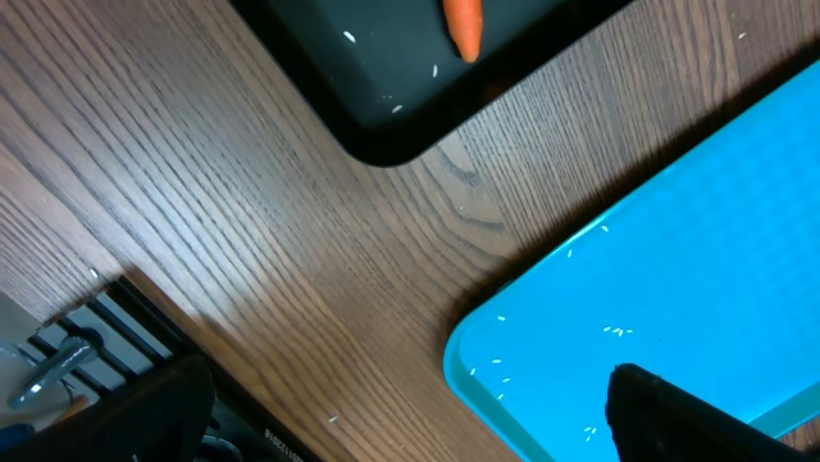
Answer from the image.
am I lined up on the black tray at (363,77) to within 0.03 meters No.
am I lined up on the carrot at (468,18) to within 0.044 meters No.
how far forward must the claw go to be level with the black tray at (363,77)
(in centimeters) 15.2 centimeters.
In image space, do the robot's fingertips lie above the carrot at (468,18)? No.
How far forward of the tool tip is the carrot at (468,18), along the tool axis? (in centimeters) 14.3 centimeters.
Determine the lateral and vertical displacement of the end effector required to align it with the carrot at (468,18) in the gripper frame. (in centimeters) 2.7 centimeters right, 7.6 centimeters up.
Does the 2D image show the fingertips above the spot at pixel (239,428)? Yes.
